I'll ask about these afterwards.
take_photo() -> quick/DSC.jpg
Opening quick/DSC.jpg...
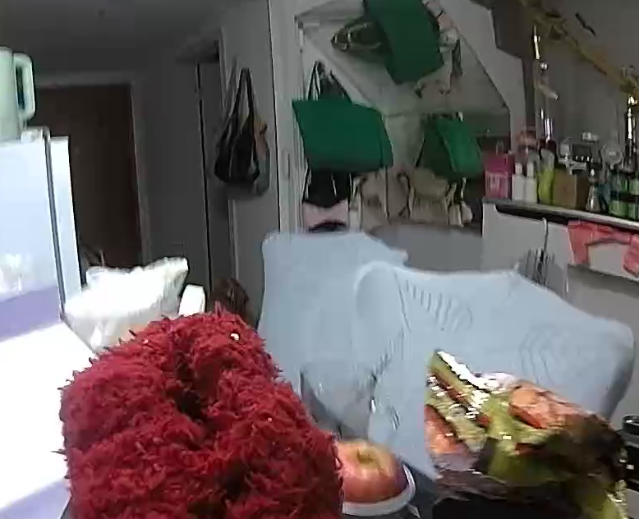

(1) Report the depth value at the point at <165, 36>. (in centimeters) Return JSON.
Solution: {"estimate_cm": 293}
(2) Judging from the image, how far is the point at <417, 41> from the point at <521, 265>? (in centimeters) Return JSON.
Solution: {"estimate_cm": 128}
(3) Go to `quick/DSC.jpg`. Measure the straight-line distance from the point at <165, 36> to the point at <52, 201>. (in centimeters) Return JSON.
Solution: {"estimate_cm": 232}
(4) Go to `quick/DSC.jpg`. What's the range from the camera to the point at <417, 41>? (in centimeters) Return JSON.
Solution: {"estimate_cm": 237}
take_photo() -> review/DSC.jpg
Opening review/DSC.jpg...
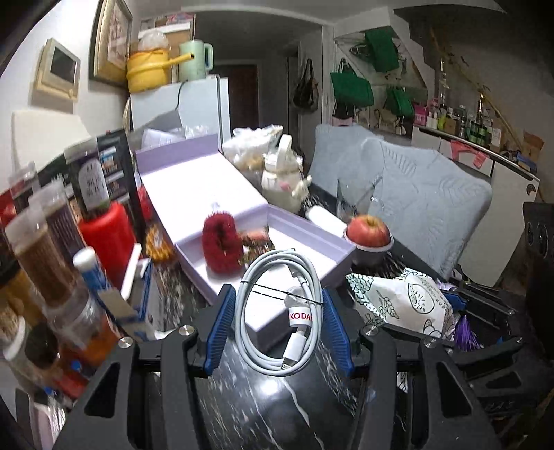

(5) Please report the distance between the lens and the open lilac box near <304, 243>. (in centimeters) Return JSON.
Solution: {"estimate_cm": 42}
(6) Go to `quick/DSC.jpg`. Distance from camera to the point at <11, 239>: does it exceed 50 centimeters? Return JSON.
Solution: {"estimate": true}
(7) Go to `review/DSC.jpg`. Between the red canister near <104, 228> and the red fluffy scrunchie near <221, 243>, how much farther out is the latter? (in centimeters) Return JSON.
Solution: {"estimate_cm": 11}
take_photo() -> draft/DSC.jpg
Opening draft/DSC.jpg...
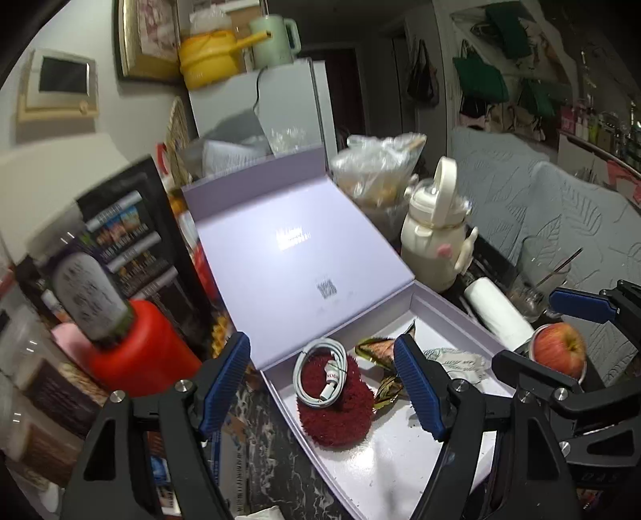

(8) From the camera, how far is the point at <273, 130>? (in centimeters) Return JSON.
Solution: {"estimate_cm": 77}
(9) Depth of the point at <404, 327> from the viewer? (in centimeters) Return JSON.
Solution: {"estimate_cm": 31}
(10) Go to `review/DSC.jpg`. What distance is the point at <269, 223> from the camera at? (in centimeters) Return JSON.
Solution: {"estimate_cm": 48}
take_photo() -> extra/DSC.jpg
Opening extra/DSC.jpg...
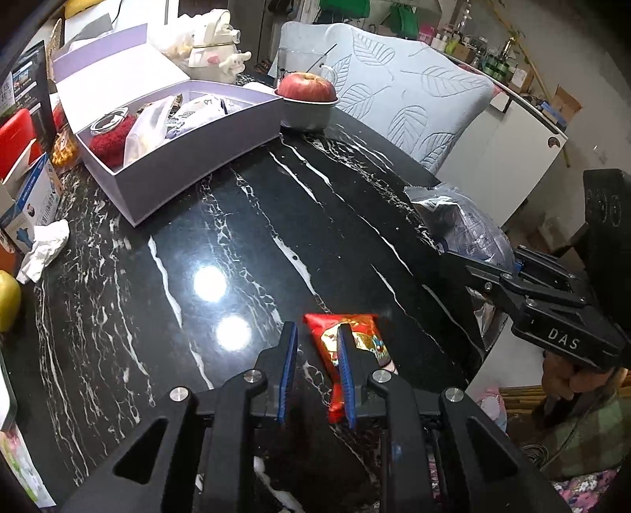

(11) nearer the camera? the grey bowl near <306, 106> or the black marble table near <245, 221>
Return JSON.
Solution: {"estimate": "black marble table"}
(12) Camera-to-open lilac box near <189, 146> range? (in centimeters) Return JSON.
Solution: {"estimate_cm": 18}
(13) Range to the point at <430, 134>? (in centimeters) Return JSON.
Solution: {"estimate_cm": 39}
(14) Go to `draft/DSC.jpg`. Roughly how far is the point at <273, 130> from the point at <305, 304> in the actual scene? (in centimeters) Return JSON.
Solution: {"estimate_cm": 75}
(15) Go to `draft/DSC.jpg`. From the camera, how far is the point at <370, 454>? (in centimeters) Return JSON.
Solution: {"estimate_cm": 19}
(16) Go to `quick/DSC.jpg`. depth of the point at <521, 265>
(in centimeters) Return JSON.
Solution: {"estimate_cm": 175}
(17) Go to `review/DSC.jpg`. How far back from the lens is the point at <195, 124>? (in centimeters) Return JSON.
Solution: {"estimate_cm": 90}
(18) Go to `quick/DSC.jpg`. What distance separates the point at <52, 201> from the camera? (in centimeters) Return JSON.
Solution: {"estimate_cm": 105}
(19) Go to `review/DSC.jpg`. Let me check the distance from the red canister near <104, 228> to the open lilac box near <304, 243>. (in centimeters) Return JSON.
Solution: {"estimate_cm": 36}
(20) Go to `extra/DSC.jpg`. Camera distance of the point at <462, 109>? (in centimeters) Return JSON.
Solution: {"estimate_cm": 32}
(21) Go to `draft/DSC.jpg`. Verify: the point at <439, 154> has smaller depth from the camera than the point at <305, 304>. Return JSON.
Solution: {"estimate": false}
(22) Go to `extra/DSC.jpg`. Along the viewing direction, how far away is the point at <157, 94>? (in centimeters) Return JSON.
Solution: {"estimate_cm": 25}
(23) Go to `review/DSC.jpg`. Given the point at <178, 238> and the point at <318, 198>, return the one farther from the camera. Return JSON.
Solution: {"estimate": "point at <318, 198>"}
